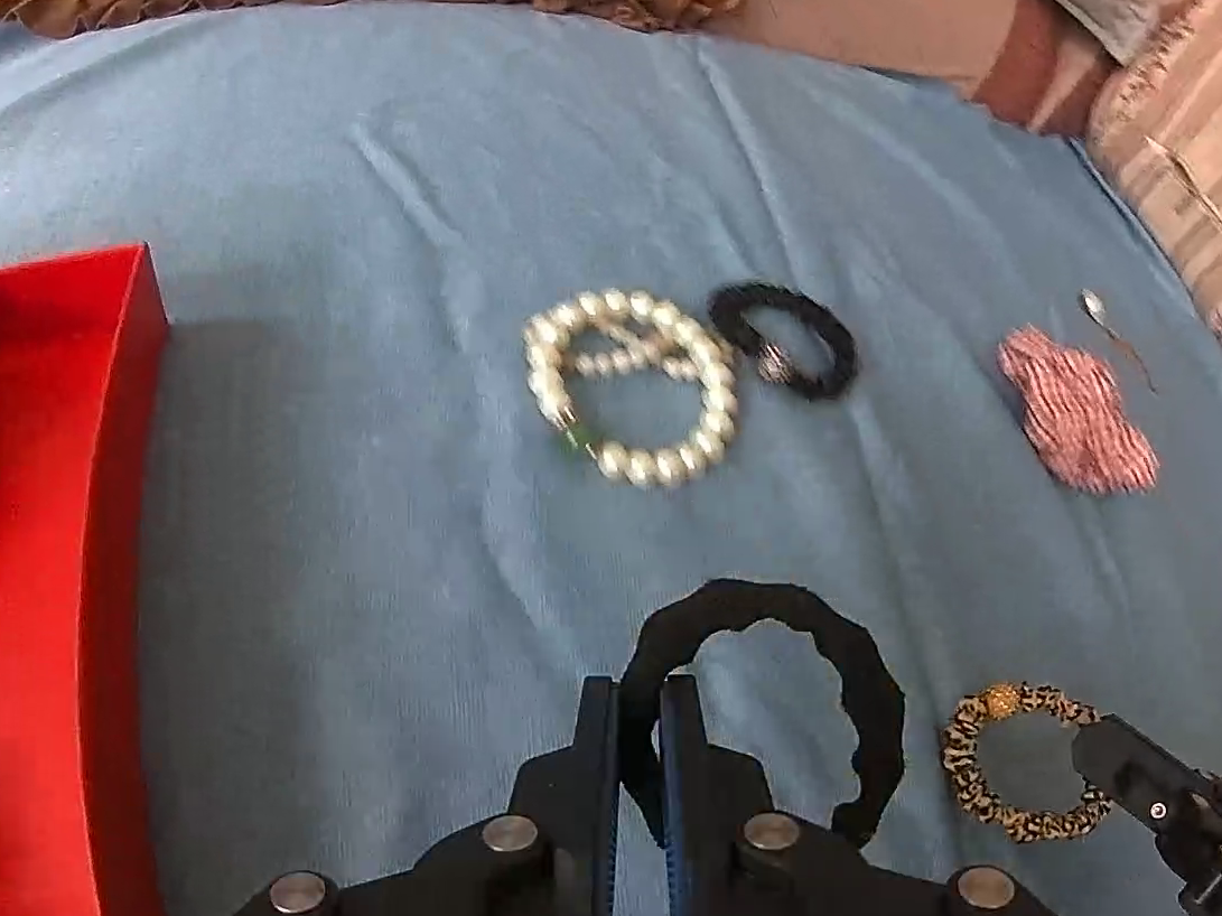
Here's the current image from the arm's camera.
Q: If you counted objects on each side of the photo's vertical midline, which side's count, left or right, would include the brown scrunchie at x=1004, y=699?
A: right
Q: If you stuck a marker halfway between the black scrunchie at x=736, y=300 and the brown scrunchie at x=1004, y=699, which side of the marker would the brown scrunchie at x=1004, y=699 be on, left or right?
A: right
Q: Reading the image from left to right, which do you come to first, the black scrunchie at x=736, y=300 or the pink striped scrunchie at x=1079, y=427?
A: the black scrunchie
